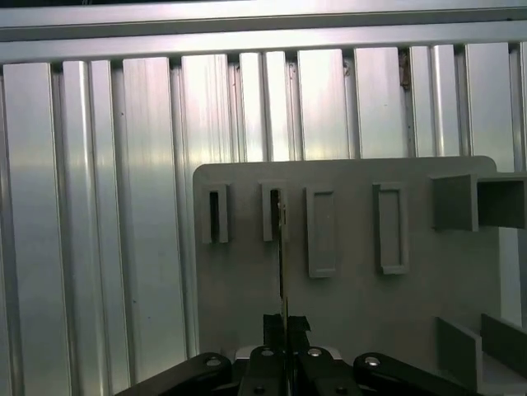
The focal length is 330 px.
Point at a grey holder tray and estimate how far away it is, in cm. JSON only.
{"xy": [387, 257], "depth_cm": 21.0}
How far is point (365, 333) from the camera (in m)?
0.218
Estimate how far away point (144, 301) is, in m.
0.221
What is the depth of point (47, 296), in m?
0.218
